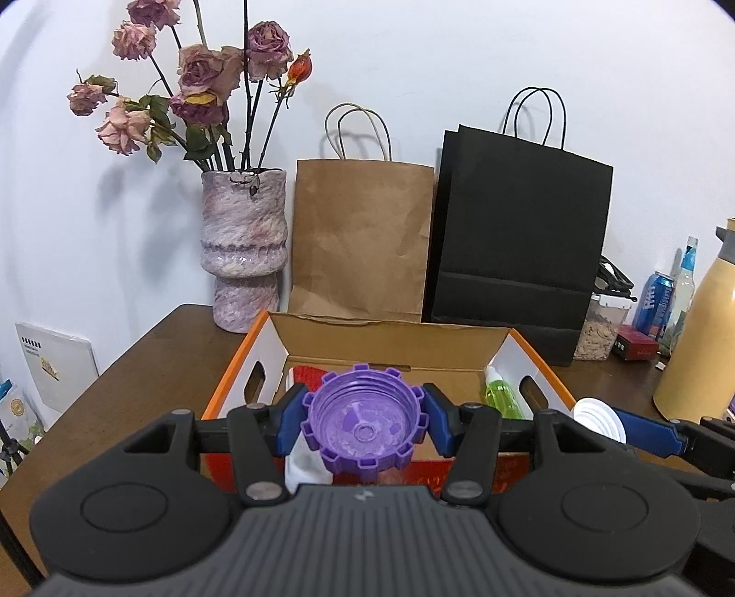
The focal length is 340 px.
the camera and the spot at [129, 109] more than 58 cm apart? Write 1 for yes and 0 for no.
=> 0
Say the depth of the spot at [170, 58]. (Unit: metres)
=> Maybe 0.432 m.
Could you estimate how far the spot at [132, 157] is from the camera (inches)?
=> The spot at [132, 157] sits about 20.1 in away.
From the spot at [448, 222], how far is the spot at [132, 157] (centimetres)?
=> Around 60.0 cm.
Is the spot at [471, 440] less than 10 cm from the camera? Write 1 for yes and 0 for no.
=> 1
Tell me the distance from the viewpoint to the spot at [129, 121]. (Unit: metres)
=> Maybe 0.295 m.
